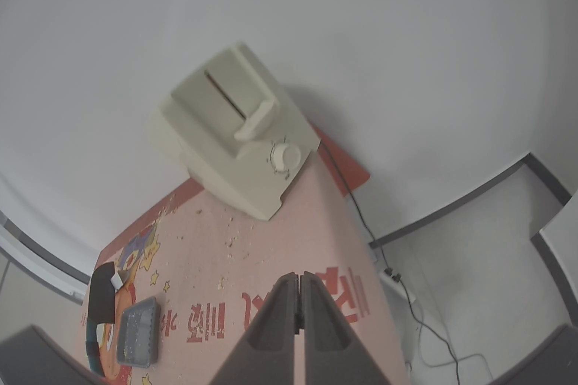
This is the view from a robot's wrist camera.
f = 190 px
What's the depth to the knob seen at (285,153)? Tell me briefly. Somewhere near 7 inches.
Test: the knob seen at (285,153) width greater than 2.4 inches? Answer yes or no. No.
